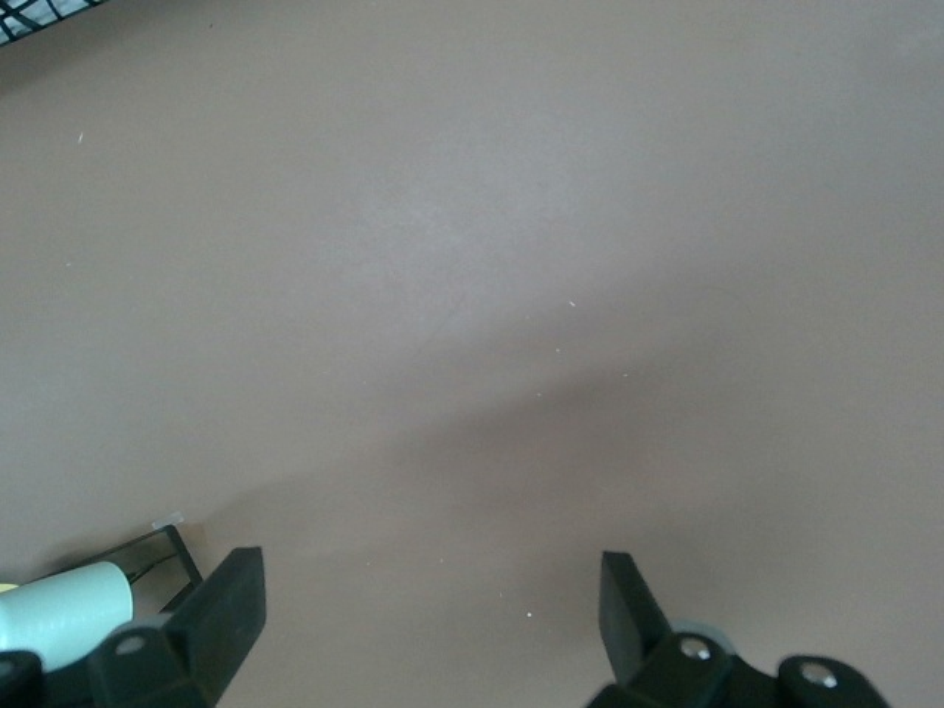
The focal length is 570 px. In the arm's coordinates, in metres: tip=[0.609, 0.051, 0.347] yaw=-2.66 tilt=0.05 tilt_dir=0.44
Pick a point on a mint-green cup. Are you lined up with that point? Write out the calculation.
Mint-green cup: pixel (61, 615)
Going straight down, the gripper lands at: (479, 378)
Offset right in the image ≈ -0.303 m
Offset up in the image ≈ -0.153 m
Image right, in the arm's axes = (cos(yaw), sin(yaw)) = (cos(-2.66), sin(-2.66)) = (-0.886, -0.463)
Image up, in the arm's axes = (-sin(yaw), cos(yaw)) = (0.463, -0.886)
Move = offset right * image right + offset up * image up = -0.303 * (-0.886, -0.463) + (-0.153) * (0.463, -0.886) = (0.198, 0.276) m
Goal = tip + move = (0.609, 0.051) + (0.198, 0.276) = (0.807, 0.327) m
Distance to move = sqrt(0.198^2 + 0.276^2) = 0.340 m
Lined up (within 0.02 m)? 0.340 >= 0.02, so no
